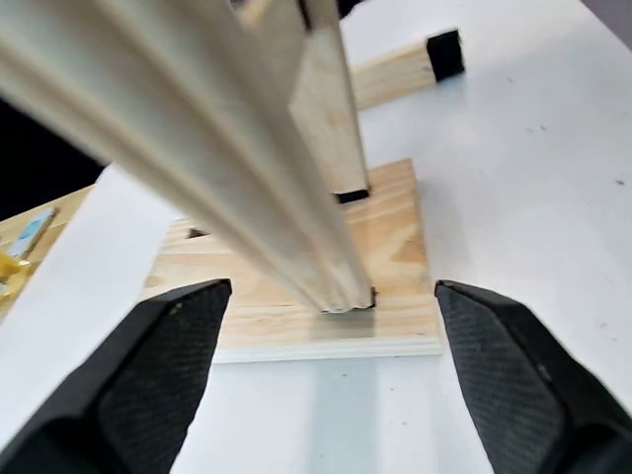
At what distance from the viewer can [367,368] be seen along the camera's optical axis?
0.172m

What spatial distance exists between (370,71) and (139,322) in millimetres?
317

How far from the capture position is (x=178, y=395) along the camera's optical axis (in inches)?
2.66

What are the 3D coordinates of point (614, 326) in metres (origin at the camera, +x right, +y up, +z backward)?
(0.137, -0.031, -0.141)

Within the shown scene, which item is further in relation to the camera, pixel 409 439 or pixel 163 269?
pixel 163 269

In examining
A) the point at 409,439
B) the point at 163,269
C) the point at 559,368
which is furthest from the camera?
the point at 163,269

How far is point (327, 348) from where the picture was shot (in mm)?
177

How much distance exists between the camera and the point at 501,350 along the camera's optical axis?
0.209ft

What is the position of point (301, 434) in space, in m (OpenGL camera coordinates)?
(-0.014, -0.096, -0.167)

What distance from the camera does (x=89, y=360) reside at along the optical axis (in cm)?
5.5

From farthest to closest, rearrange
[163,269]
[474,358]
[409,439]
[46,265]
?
1. [46,265]
2. [163,269]
3. [409,439]
4. [474,358]

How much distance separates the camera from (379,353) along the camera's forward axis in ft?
0.556

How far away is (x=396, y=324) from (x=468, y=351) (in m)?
0.087

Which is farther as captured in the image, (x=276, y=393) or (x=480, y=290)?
(x=276, y=393)

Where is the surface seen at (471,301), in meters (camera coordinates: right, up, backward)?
(0.037, -0.010, -0.076)

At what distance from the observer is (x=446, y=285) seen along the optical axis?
0.092 metres

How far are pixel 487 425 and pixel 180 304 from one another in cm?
7.7

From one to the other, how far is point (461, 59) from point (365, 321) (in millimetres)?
272

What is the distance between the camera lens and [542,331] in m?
0.061

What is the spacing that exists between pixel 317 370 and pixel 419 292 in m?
0.077

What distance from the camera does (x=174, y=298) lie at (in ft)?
0.232

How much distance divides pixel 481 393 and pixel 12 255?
2.302 feet

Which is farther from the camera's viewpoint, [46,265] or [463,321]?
[46,265]
